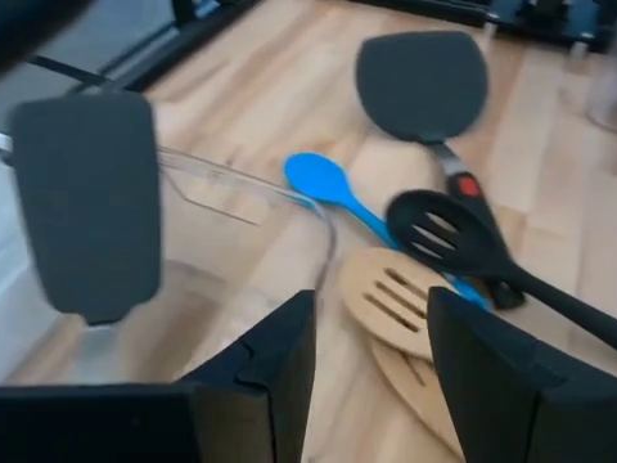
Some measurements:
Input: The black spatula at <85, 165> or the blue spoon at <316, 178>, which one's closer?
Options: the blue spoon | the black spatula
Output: the black spatula
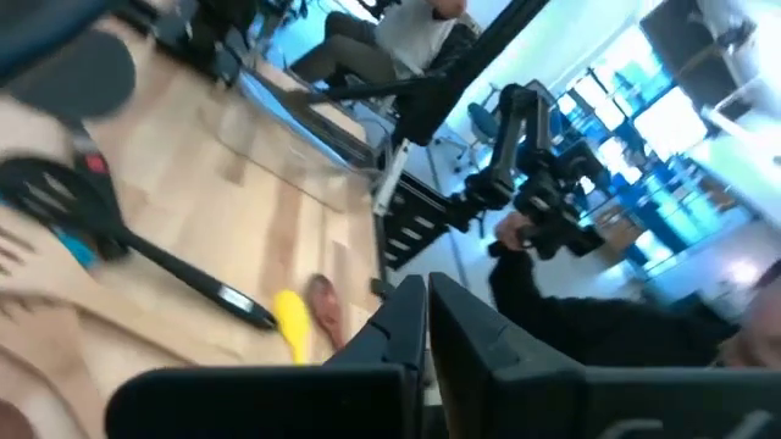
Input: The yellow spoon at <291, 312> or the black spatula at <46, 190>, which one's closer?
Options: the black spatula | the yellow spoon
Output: the black spatula
